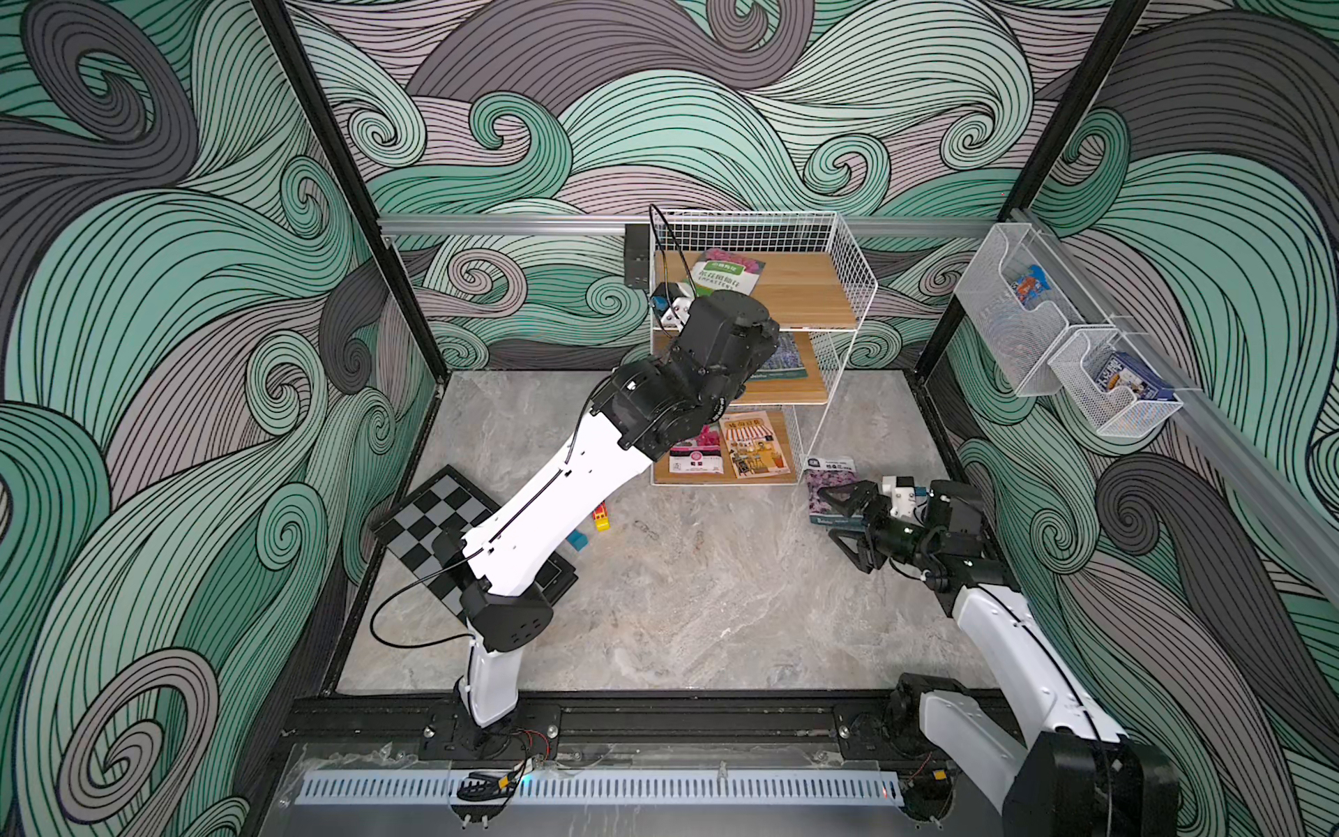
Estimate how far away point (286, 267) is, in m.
0.767
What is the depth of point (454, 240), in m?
1.021
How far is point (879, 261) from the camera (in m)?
1.060
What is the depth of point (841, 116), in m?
0.842
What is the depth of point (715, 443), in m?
1.081
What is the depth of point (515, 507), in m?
0.451
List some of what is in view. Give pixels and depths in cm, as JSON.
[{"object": "blue red item in bin", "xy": [1031, 285], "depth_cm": 84.4}, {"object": "blue packet in bin", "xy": [1119, 370], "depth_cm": 68.1}, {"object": "black base rail", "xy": [562, 728], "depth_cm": 75.6}]
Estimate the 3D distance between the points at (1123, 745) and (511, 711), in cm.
62.1
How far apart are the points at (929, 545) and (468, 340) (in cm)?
104.1
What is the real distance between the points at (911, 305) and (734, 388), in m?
0.831
